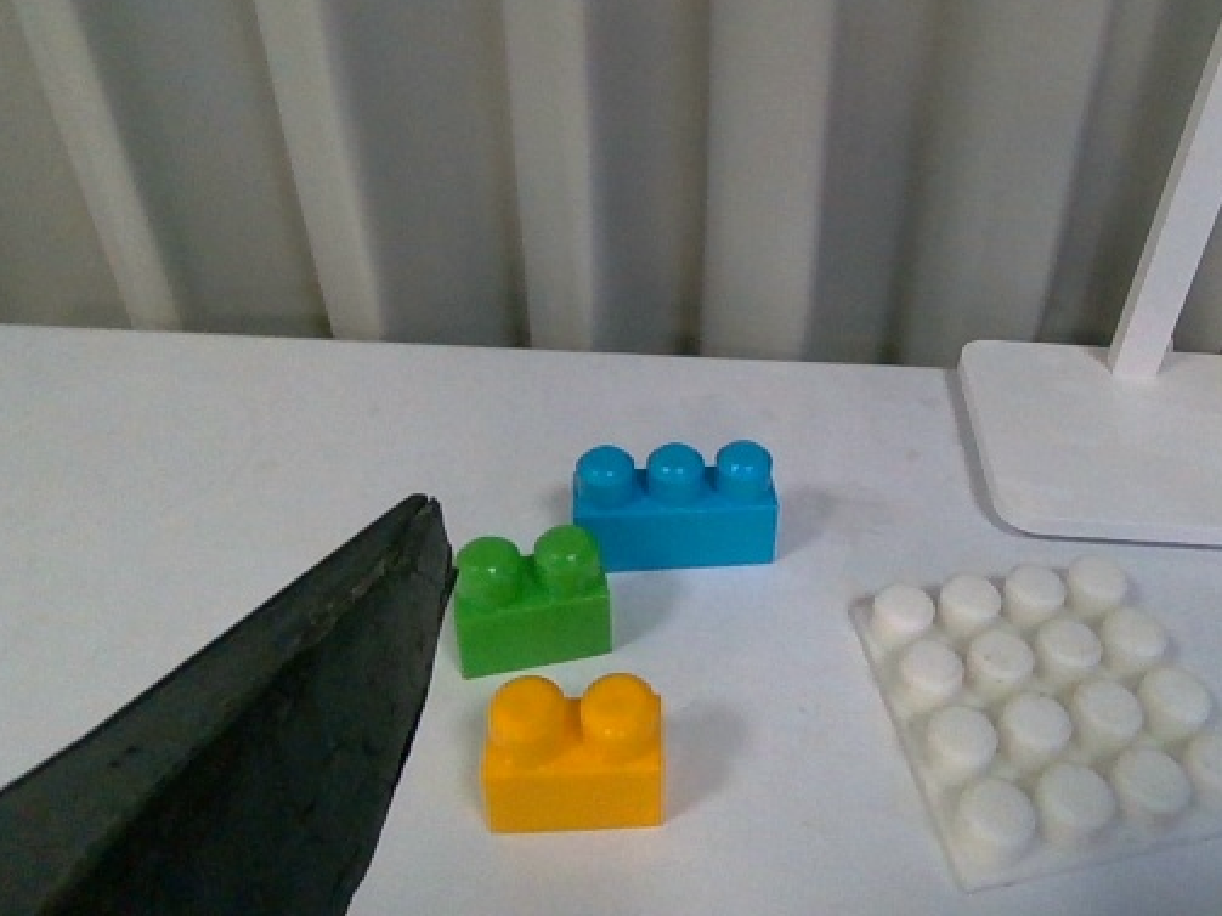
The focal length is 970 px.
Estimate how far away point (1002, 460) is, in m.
0.541
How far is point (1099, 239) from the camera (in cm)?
66.6
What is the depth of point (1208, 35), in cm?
58.4
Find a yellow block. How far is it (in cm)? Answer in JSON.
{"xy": [572, 764], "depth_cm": 33.9}
